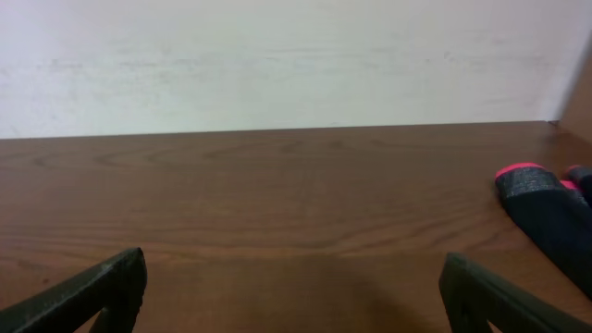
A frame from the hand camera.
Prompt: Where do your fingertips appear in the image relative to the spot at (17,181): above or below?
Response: below

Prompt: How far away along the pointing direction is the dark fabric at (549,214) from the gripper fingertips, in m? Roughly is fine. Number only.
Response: 0.21

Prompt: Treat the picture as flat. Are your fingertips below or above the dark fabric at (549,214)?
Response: below

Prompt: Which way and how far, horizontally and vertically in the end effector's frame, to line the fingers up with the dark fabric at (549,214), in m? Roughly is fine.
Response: 0.29 to the right, then 0.12 down

